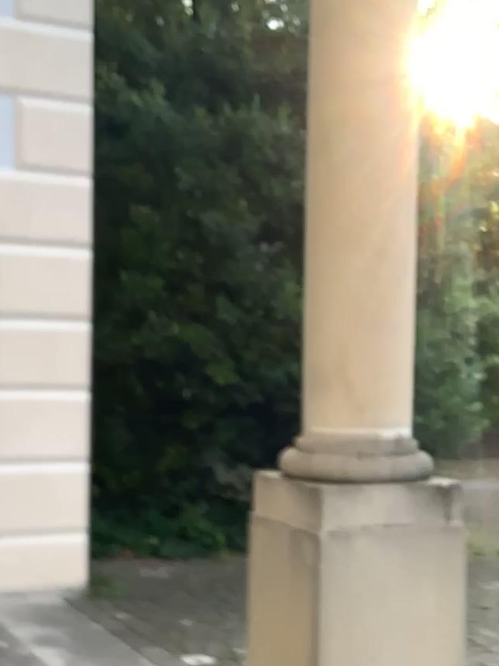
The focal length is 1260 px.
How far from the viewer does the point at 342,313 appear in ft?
9.97

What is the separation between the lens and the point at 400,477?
301cm

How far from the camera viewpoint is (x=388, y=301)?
306 cm

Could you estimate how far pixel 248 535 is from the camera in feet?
10.3

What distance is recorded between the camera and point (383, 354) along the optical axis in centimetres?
306

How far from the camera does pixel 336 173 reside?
3041mm

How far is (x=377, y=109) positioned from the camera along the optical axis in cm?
303

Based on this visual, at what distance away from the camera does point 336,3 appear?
3.06 meters

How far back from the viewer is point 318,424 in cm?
309
